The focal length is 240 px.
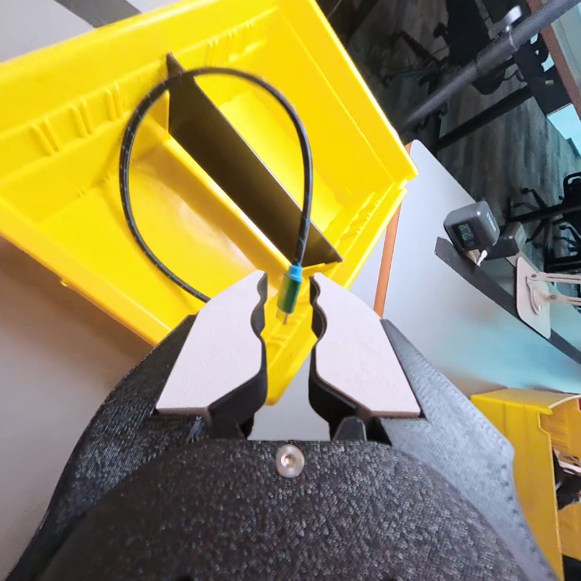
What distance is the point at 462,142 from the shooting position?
7.018ft

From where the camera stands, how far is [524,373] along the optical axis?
1.899 feet

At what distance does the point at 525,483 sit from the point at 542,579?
495 mm

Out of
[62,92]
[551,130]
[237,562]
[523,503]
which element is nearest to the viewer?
[237,562]

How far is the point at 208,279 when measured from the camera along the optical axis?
0.243 m

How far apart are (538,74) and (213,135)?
1.778 metres

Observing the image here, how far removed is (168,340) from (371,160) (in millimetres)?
292

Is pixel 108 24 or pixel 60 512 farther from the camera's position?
pixel 108 24

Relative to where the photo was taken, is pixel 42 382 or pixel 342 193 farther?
pixel 342 193

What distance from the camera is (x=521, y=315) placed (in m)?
0.598

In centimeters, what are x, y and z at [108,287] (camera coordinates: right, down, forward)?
(-12.0, -0.2, 16.1)

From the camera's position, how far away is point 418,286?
1.315 feet

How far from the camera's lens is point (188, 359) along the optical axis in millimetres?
76

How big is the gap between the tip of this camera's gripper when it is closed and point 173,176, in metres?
0.177

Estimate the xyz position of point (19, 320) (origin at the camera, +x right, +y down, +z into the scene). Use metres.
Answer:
(-0.195, 0.022, 0.175)

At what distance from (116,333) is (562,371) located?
109.7cm

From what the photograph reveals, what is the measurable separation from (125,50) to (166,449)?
20.7 cm

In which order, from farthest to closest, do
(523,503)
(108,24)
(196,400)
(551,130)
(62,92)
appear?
(551,130), (523,503), (108,24), (62,92), (196,400)

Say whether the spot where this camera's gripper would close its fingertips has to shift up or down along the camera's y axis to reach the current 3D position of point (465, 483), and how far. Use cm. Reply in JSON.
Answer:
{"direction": "down", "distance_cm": 4.8}

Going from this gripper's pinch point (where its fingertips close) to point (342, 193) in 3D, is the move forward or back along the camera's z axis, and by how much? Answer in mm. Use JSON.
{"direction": "forward", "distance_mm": 186}

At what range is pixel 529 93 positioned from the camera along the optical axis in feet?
4.698

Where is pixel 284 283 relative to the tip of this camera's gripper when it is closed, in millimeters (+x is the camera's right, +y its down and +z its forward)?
(-3, 4, 7)

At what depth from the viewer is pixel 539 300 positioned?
65.7cm

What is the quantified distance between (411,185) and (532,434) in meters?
0.424

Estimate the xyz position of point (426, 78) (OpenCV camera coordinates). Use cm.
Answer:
(95.2, -148.1, 170.5)

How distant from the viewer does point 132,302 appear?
16.7cm
